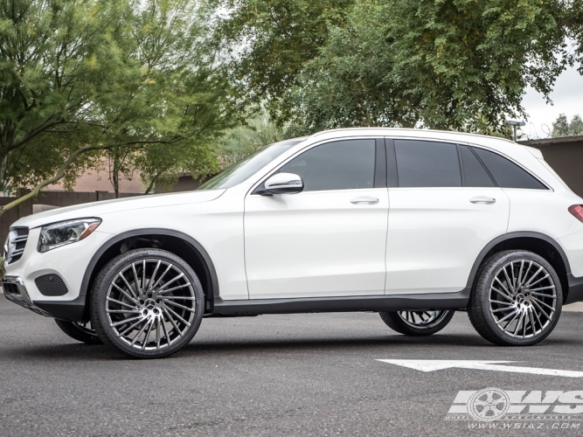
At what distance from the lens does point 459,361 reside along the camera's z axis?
683 centimetres

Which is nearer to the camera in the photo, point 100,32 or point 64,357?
point 64,357

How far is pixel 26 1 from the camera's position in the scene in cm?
2103

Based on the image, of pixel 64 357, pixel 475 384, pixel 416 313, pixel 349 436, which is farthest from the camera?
pixel 416 313

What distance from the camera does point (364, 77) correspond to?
83.8 feet

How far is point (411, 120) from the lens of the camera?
88.7 feet

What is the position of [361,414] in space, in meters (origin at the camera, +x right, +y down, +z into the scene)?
(0.38, 1.06, 4.81)

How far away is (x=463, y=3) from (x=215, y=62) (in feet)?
40.4

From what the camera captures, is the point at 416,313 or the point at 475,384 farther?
the point at 416,313

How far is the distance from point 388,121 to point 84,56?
9.61m

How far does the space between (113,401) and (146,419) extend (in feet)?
1.84

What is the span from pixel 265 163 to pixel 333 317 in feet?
17.4

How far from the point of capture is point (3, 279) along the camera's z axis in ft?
24.6

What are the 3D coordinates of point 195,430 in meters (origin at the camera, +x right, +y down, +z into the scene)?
(-0.48, 1.06, 4.47)

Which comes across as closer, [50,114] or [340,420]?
[340,420]

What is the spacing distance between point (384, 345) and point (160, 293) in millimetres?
2296

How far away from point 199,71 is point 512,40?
11889 millimetres

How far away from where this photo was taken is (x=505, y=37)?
59.6 ft

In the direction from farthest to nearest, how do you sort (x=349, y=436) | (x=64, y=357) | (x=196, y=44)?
(x=196, y=44)
(x=64, y=357)
(x=349, y=436)

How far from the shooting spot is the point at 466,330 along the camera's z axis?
10162mm

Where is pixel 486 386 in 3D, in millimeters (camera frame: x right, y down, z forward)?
(1231, 1063, 5618)

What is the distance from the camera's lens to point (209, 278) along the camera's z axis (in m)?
7.30

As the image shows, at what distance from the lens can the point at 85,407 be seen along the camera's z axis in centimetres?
505
